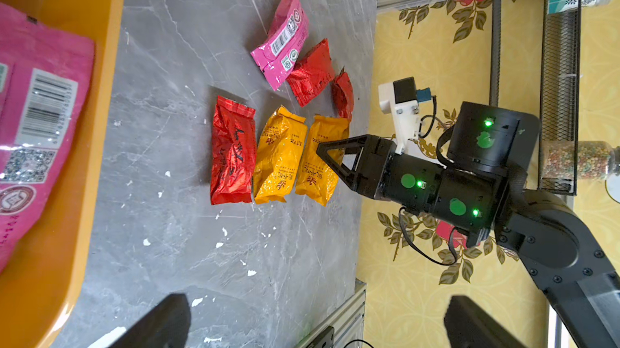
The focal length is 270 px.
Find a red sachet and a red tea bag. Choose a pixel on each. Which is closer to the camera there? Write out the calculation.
Red sachet: at (233, 117), depth ~ 27.9 cm
Red tea bag: at (341, 89), depth ~ 49.4 cm
Compare the depths: 27.9 < 49.4
Closer: red sachet
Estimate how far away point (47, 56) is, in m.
0.13
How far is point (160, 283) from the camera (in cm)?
24.2
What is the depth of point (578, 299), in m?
0.24
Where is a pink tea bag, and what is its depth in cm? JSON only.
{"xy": [5, 71], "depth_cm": 12.1}
